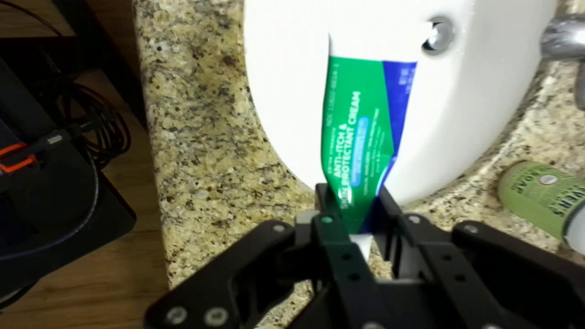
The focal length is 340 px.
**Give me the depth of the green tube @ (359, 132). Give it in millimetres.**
148 mm.

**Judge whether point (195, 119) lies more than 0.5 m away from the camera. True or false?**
False.

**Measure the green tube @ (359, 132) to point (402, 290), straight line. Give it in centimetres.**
7.4 cm.

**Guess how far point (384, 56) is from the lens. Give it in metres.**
0.136 m.

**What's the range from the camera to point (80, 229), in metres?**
0.479 m.

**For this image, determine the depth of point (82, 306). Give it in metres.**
1.345 m.

